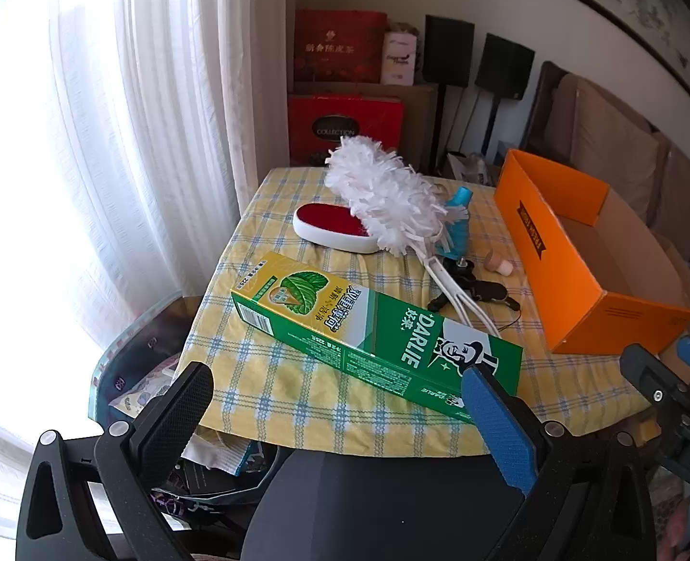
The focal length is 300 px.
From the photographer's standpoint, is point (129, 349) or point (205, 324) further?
point (129, 349)

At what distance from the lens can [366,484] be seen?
17.6 centimetres

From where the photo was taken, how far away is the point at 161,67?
250 mm

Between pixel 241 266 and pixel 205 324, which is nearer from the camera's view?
pixel 205 324

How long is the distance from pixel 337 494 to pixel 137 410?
0.314 metres

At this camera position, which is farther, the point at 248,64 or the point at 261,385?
the point at 248,64

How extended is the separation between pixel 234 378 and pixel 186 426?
6.01 inches

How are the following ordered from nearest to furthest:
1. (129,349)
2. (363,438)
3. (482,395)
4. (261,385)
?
(482,395)
(363,438)
(261,385)
(129,349)

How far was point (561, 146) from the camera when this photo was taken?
0.805 metres

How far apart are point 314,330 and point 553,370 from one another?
0.755ft

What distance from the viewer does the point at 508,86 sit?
729mm

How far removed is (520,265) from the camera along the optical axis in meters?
0.326

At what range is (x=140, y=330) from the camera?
405mm

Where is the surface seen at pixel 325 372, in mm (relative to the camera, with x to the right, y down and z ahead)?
(-16, 73, 227)

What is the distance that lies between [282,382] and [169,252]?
382 mm

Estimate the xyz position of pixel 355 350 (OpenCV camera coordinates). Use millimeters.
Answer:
(7, 47, 194)

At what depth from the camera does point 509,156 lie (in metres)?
0.362

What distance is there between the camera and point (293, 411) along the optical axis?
0.664 ft

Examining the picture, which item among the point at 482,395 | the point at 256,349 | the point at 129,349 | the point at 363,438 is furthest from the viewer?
the point at 129,349

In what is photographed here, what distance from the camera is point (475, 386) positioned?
91 millimetres

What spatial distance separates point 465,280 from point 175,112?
1.405ft

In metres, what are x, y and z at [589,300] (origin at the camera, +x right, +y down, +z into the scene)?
(0.208, 0.017, 0.188)

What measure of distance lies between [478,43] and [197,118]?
39.45 inches
